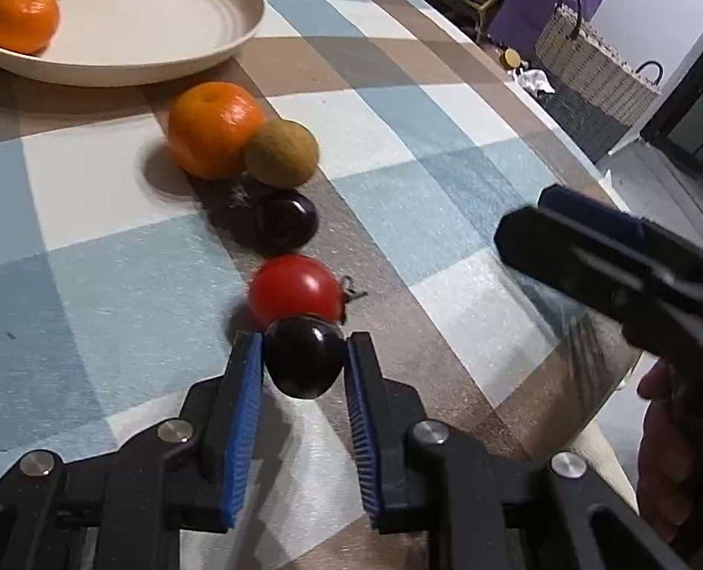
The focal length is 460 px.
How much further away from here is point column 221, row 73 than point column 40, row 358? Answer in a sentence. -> The gap is 0.113 metres.
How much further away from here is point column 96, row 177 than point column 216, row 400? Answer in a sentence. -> The gap is 0.079 metres.
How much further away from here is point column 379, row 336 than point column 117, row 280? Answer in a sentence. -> The gap is 0.036 metres.
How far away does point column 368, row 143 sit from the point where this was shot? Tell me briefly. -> 0.256 metres or so.
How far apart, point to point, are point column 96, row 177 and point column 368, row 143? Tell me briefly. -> 0.152 metres or so.
